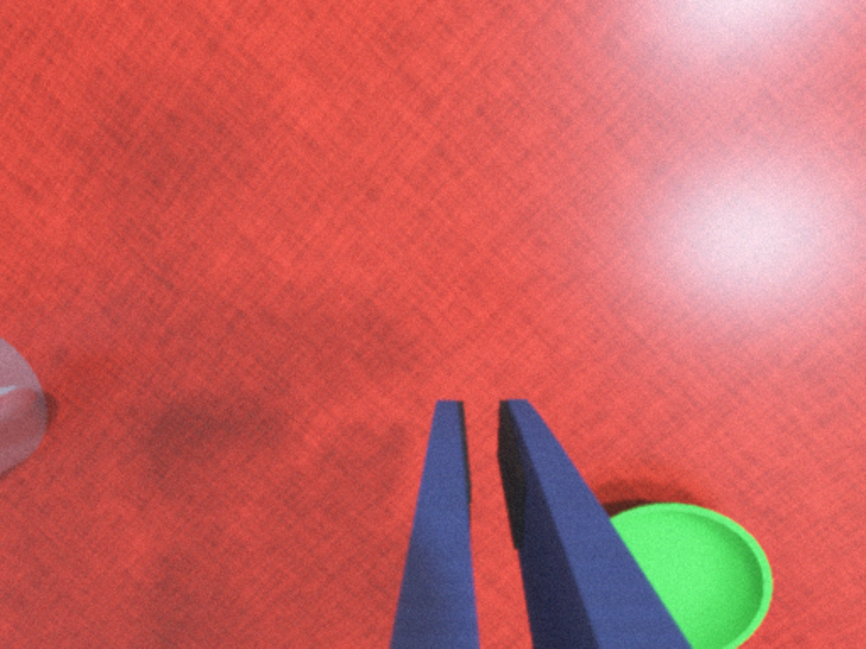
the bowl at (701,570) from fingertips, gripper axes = 4.1 inches to the right; 4.2 inches down; 2.1 inches forward
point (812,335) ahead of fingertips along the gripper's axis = 2.6 inches
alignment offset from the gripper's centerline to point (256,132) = 3.3 inches to the left; 2.7 inches up
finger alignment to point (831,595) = 6.3 inches to the right; 4.6 inches down
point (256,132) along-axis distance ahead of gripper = 3.9 inches
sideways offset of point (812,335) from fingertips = 5.2 inches to the right
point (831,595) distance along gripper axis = 1.9 inches
